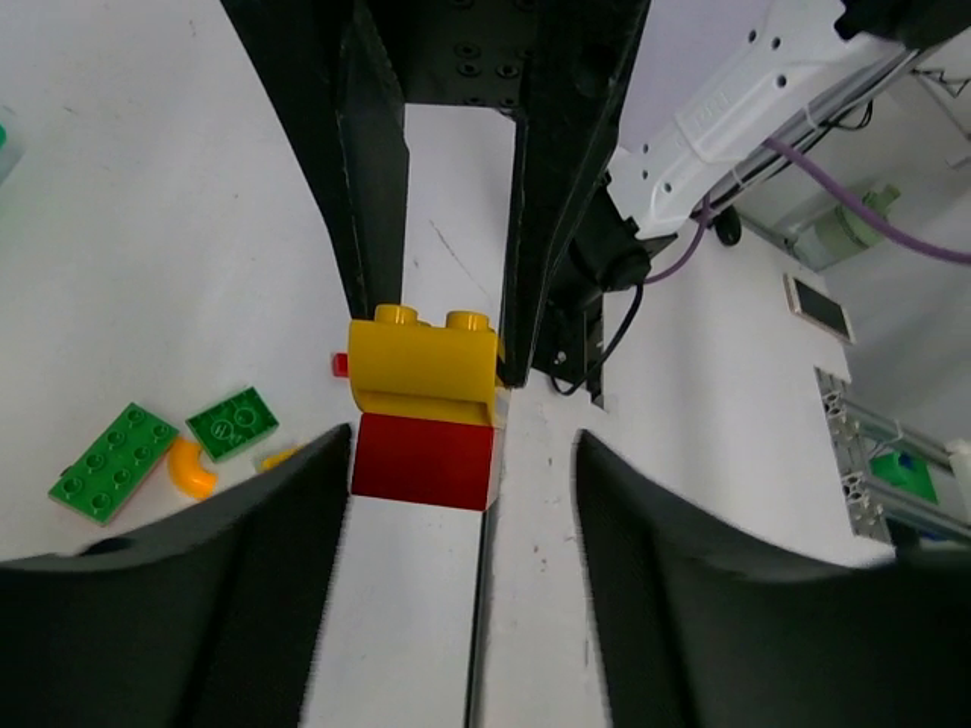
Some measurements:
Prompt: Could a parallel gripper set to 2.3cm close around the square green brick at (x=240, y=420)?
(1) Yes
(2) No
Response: (2)

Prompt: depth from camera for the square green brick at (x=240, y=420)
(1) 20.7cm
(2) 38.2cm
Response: (2)

